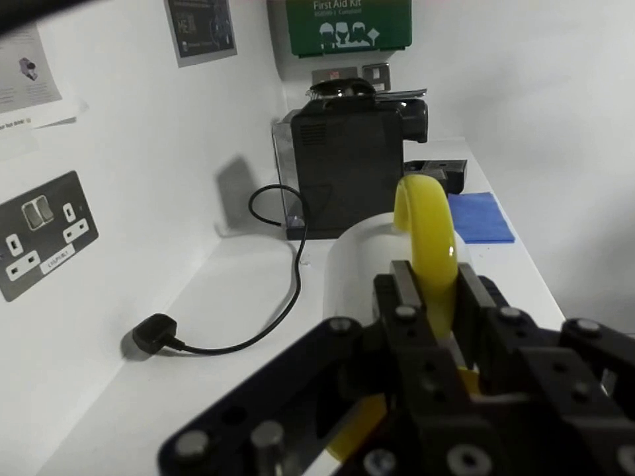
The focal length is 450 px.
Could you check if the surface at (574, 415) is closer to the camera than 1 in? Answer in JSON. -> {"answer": false}
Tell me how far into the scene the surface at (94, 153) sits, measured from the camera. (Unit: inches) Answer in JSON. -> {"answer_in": 22.4}
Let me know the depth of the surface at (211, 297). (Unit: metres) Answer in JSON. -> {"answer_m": 0.726}
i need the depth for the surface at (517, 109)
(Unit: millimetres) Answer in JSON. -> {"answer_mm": 1346}
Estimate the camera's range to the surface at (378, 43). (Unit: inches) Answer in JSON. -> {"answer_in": 50.3}
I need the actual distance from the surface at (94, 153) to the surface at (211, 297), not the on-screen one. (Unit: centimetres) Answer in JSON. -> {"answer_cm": 27.3}
